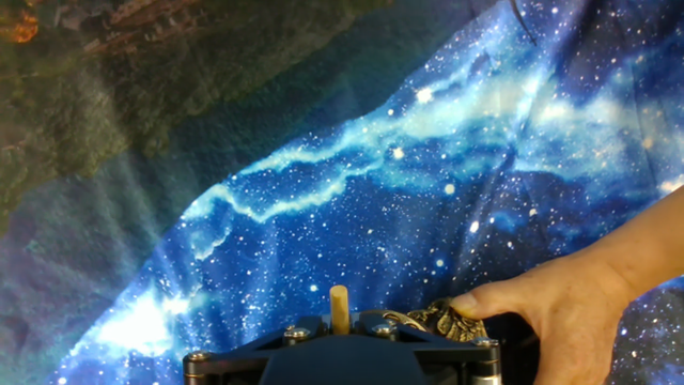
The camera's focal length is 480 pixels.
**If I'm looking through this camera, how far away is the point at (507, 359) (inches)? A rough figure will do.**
15 in

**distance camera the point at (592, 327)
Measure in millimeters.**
342 mm

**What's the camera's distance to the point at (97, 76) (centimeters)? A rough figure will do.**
33 cm

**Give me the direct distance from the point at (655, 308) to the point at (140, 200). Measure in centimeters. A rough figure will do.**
43 cm

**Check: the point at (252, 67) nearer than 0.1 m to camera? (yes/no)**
No

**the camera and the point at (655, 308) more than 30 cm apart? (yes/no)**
Yes

